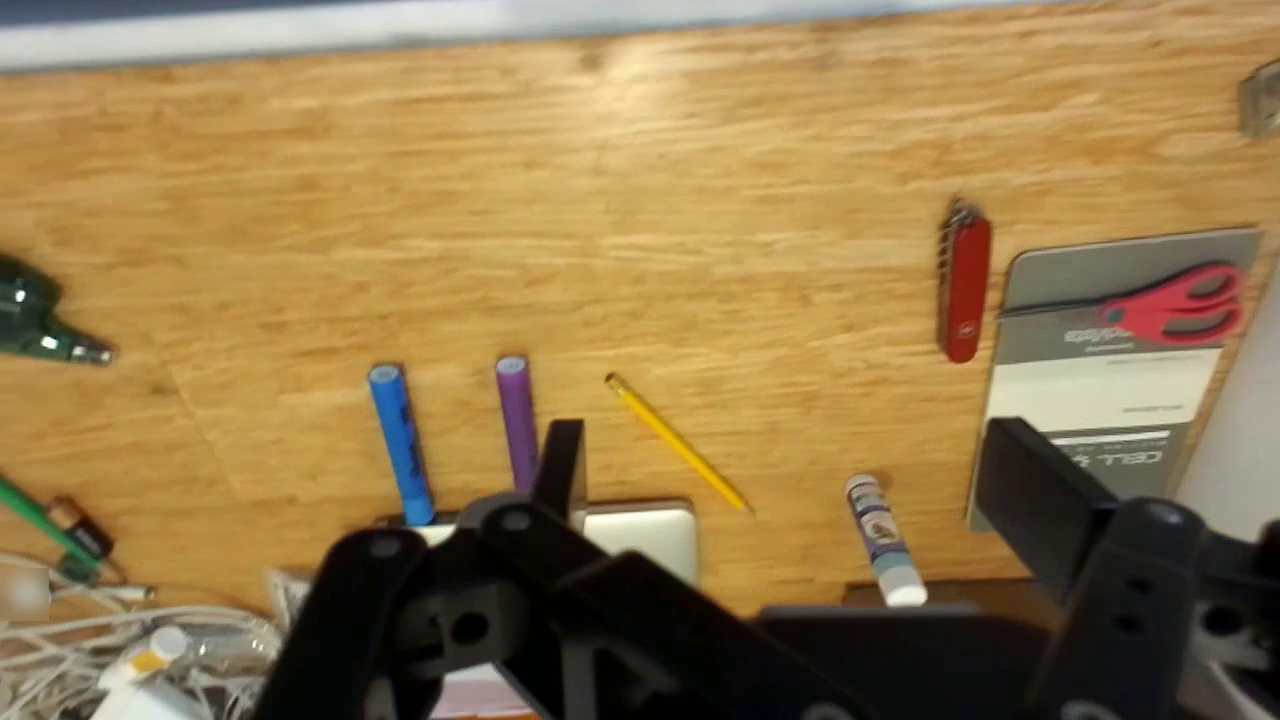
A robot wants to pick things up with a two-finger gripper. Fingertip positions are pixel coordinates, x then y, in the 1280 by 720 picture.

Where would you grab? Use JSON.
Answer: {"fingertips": [[375, 446], [437, 445]]}

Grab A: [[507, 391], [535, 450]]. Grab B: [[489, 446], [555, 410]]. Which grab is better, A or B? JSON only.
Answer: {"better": "B", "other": "too_narrow"}

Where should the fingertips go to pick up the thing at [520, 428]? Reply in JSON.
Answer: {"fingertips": [[489, 422], [553, 421]]}

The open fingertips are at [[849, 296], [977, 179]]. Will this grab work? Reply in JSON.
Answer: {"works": false, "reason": "slips"}

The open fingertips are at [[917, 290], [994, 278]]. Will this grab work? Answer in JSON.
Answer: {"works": true}

